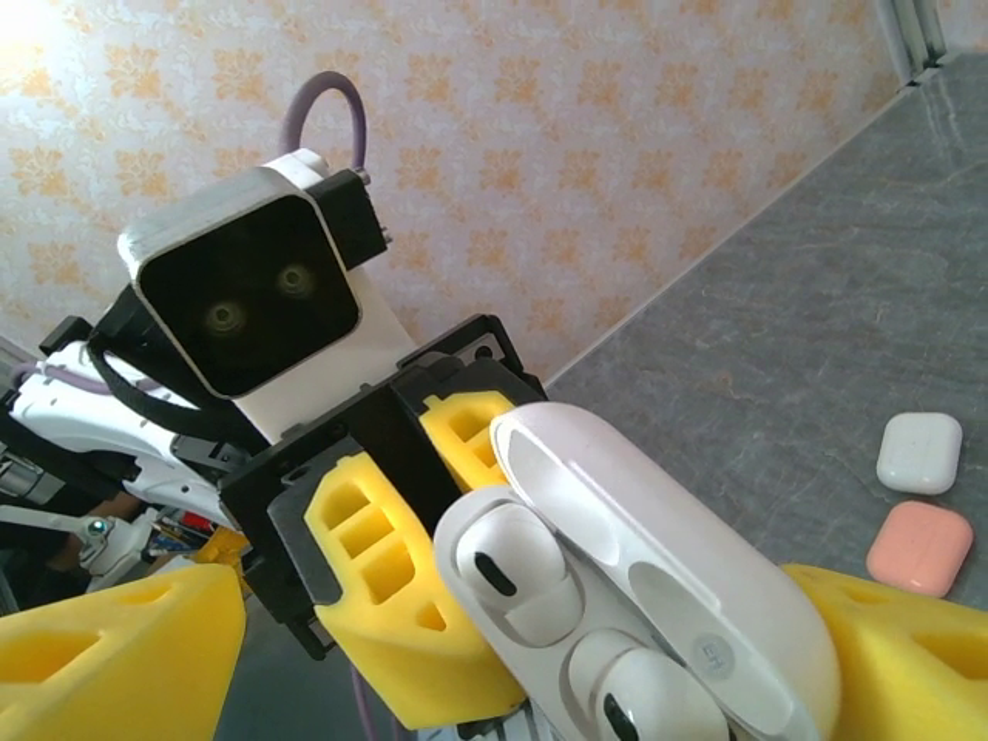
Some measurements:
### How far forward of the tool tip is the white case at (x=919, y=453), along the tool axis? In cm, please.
26.3 cm.

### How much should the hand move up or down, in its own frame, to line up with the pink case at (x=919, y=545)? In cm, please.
18.5 cm down.

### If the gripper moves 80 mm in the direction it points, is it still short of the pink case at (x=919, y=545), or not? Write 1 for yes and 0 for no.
1

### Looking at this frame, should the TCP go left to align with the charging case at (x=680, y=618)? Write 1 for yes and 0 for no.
0

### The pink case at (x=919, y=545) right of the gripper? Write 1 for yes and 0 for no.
1

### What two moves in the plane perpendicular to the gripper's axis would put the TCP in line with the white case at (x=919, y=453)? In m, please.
0.278 m right, 0.154 m down.

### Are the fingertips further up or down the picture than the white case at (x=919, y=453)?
Down.

